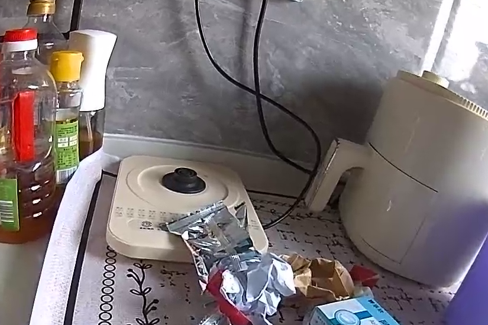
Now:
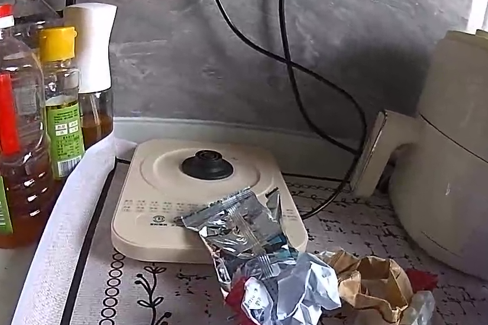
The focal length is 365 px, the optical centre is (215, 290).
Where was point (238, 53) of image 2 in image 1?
[214, 83]
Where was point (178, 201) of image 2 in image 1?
[161, 210]
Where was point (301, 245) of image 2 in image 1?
[263, 249]
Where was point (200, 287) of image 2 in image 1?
[180, 281]
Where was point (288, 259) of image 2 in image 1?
[253, 258]
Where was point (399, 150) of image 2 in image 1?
[349, 172]
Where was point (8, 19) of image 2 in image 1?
[34, 42]
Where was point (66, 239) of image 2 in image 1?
[66, 237]
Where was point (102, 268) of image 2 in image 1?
[98, 263]
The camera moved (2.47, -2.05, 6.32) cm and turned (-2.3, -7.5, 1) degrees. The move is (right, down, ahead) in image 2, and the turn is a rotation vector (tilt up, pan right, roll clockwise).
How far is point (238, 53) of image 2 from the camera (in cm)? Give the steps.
In image 1: (214, 83)
Lens distortion: too large to triangulate
Depth by eye: about 37.4 cm
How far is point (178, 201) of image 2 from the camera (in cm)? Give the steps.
In image 1: (161, 210)
Lens distortion: small
Without the rotation = (161, 210) rotated by (2.3, 7.5, -1) degrees = (207, 196)
Disparity in x = 207 - 178 = 29 px
Pixels from centre = 207 - 215 = -8 px
Depth = (focal length * move right - pixels from centre * move ahead) / disparity = (365 * 2.47 - (-8) * 6.32) / 29 = (901.55 - (-50.56)) / 29 = 952.11 / 29 = 32.8 cm
